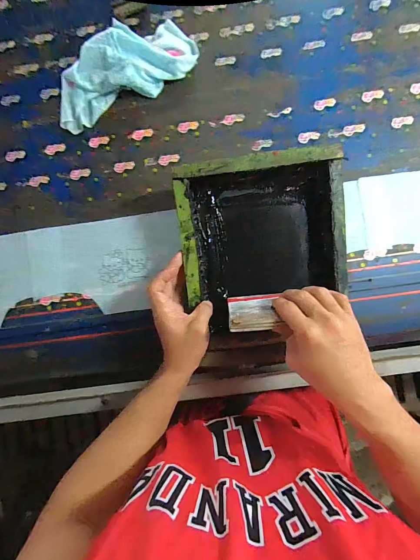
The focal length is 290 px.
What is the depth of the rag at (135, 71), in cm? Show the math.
Edge pixels: (60, 126), (186, 35)
Physical size ≈ 25.8 cm
Apparent size = √((186 − 60)² + (126 − 35)²) = 155 px
Depth = focal length × physical size / apparent size = 290 × 25.8 / 155 = 48.3 cm
